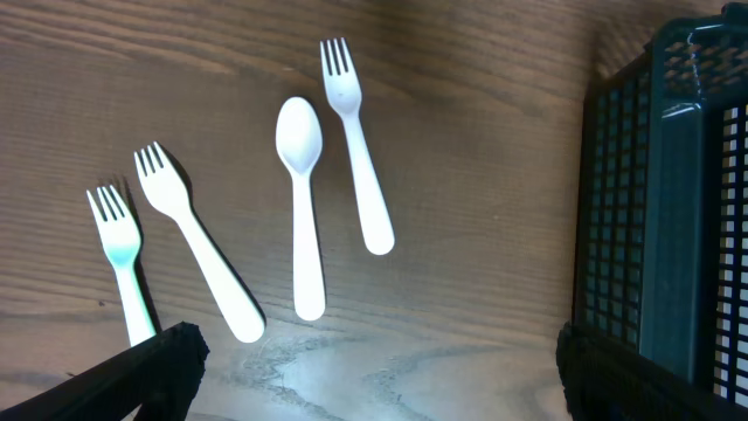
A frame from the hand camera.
fingertip-to-white spoon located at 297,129 distance (centimeters):
20.9
jaw tips to the slim fork located at 339,71 forward along the tool axis (centimeters):
22.8
the black basket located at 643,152 L/R of the gripper:
right
the slim fork located at 339,71 offset above or below gripper aim (wrist camera) (centimeters; use signs: + is up):
4.1
left or right from the jaws to the slim fork located at 339,71:
left
